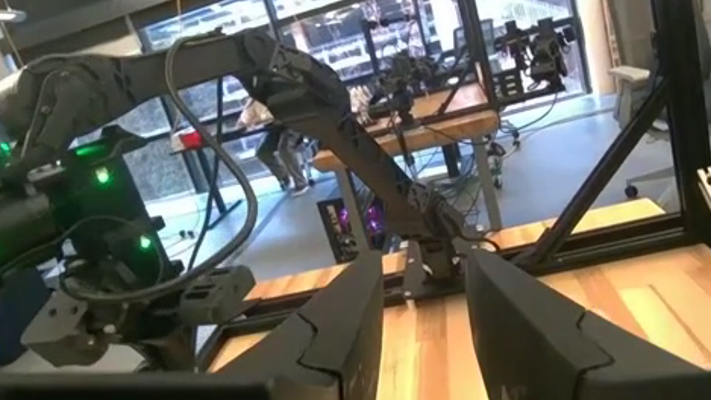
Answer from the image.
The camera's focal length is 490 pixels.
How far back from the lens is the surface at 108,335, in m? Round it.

0.37 metres

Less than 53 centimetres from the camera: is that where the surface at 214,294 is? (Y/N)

Y

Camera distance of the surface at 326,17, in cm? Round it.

413 centimetres

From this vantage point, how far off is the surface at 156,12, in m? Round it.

4.48 metres

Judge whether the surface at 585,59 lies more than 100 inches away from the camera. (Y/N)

Y

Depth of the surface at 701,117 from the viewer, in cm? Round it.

59 centimetres

